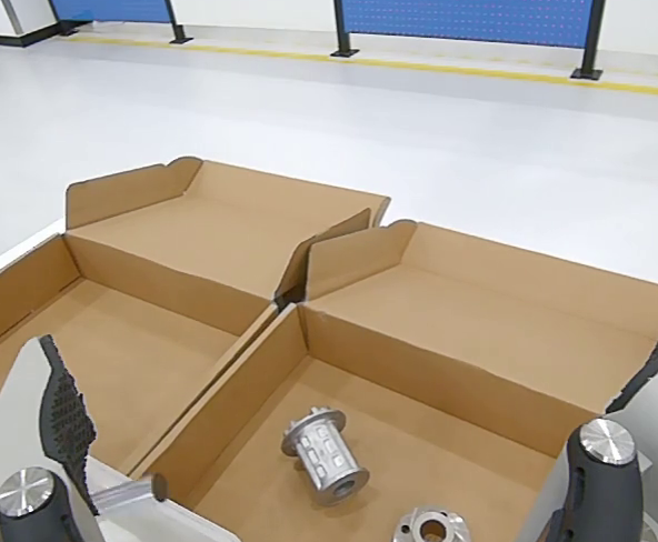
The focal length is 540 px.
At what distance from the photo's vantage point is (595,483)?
7.5 centimetres

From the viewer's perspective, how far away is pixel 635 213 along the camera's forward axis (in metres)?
1.786

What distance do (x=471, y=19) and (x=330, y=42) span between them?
0.952 m

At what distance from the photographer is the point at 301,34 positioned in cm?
353.9

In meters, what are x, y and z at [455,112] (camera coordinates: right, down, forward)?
(0.612, -0.759, 2.559)

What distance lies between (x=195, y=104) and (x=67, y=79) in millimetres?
1146

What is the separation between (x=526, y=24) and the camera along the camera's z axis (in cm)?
281.8

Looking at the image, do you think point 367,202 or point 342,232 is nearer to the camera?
point 342,232

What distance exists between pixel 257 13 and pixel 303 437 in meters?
3.607

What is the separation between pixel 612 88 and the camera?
265.0 centimetres

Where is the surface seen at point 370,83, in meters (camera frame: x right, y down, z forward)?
(0.234, -1.024, 2.967)

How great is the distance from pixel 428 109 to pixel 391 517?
8.051ft

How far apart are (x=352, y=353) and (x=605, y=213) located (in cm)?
163.8

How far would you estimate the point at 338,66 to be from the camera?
10.648 feet

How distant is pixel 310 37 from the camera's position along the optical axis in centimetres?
351.8

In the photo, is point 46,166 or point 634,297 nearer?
point 634,297

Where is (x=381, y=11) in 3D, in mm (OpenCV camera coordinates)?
(312, -1516, 3145)

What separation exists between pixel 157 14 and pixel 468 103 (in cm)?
244.2

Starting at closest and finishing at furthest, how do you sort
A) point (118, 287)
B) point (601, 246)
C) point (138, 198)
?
point (118, 287)
point (138, 198)
point (601, 246)

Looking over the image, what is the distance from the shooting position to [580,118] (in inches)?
94.27

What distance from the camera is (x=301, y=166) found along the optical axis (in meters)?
2.296

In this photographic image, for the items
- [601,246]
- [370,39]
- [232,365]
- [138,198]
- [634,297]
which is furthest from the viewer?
[370,39]
